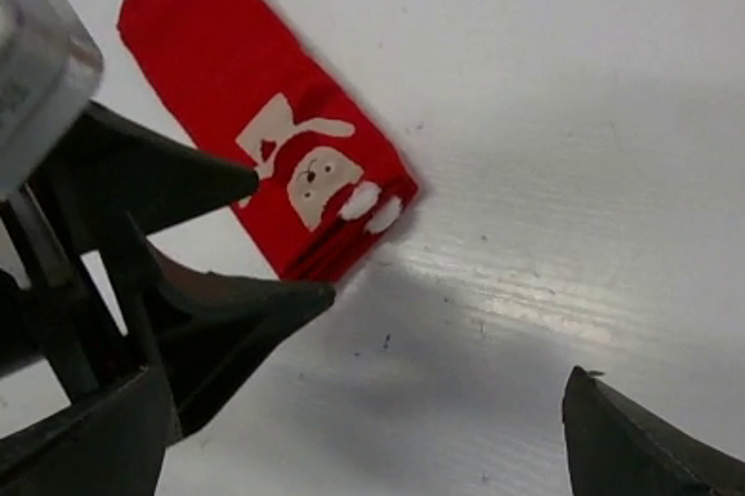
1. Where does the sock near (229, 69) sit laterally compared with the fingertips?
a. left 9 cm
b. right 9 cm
a
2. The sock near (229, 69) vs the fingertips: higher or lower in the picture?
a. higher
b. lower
a
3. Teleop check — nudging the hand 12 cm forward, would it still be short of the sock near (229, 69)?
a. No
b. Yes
b
